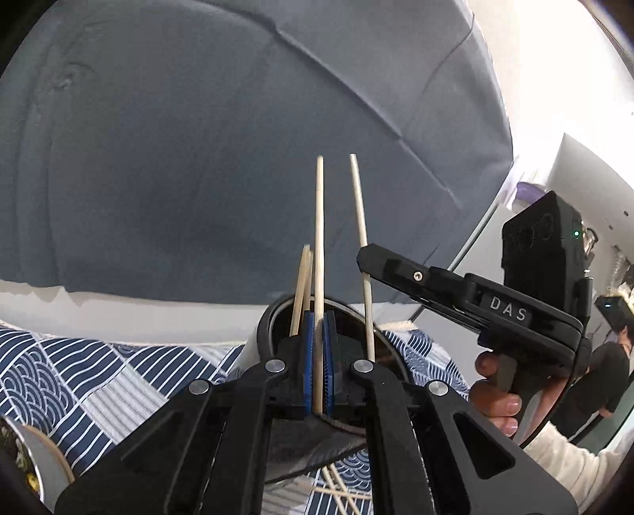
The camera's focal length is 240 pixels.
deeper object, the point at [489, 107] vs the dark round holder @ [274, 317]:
the point at [489, 107]
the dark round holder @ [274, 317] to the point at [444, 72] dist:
15.2 inches
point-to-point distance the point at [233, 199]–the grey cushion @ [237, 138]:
2.4 inches
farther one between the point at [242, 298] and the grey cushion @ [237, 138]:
the point at [242, 298]
